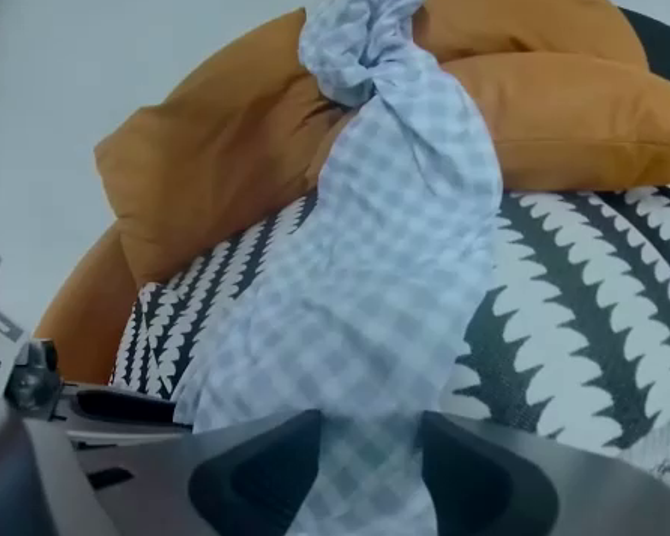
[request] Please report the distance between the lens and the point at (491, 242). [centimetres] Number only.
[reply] 13.9
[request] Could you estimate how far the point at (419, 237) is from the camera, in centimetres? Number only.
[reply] 15.4
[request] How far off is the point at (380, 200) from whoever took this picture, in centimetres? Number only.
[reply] 17.9
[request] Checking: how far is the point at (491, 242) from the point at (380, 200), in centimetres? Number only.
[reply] 9.1
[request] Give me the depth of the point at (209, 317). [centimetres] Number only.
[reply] 22.9
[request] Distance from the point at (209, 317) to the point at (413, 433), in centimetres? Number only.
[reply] 22.6
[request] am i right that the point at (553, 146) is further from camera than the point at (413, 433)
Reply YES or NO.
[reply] YES
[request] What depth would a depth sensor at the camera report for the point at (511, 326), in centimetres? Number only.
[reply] 9.7
